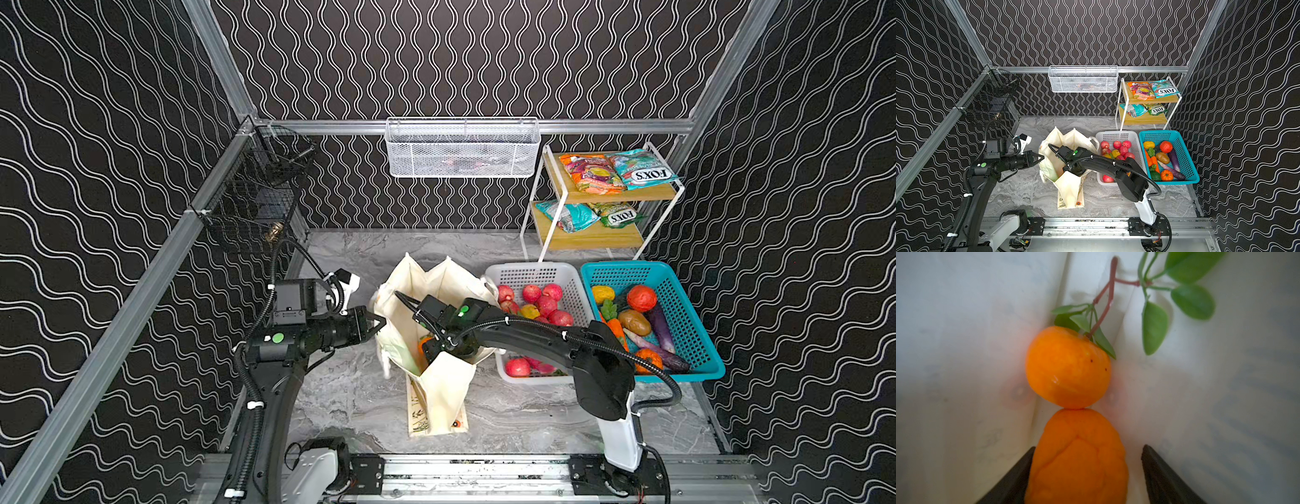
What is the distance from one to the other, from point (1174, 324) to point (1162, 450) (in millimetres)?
72

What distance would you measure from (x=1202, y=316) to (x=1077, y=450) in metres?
0.09

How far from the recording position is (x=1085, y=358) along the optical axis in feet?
0.26

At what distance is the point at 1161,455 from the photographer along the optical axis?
0.09 metres

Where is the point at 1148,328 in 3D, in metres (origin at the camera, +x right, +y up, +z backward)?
(0.036, 0.027, -0.087)

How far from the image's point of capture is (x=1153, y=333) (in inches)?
3.44

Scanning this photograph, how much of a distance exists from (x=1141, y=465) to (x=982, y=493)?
0.407 feet

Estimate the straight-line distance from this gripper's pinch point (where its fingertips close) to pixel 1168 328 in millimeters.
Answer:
91

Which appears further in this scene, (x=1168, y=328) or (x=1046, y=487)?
(x=1168, y=328)

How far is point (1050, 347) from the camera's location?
7.8 cm

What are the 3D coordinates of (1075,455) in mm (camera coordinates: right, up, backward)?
(-7, -34, -63)

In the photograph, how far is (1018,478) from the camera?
2.73 inches

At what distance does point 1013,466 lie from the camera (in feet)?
0.25

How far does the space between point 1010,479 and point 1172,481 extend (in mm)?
76

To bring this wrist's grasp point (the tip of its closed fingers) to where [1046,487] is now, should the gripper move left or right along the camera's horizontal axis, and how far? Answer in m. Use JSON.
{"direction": "left", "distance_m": 0.017}

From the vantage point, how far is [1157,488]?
8.0 cm

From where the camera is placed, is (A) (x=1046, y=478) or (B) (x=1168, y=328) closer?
(A) (x=1046, y=478)

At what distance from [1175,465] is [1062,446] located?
68mm

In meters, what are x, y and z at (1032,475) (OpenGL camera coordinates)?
(-0.026, -0.043, -0.063)

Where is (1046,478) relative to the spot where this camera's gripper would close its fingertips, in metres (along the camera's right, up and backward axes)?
(-0.017, 0.010, 0.036)

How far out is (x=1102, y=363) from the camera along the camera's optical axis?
89 millimetres

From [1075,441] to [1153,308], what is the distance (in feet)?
0.27

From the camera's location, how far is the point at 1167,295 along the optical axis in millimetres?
83
